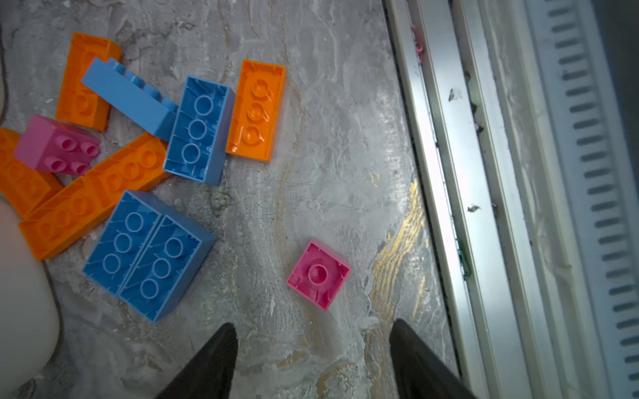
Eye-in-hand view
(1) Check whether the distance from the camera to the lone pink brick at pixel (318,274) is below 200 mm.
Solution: Yes
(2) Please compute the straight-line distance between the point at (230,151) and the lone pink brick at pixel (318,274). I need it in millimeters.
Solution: 102
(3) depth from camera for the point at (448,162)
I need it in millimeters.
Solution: 165
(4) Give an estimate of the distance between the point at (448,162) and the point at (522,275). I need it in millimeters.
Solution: 91
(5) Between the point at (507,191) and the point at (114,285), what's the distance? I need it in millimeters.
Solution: 286
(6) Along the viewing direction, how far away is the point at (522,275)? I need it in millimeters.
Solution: 160
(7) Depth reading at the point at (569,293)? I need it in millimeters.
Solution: 156
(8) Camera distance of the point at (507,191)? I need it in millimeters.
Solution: 161
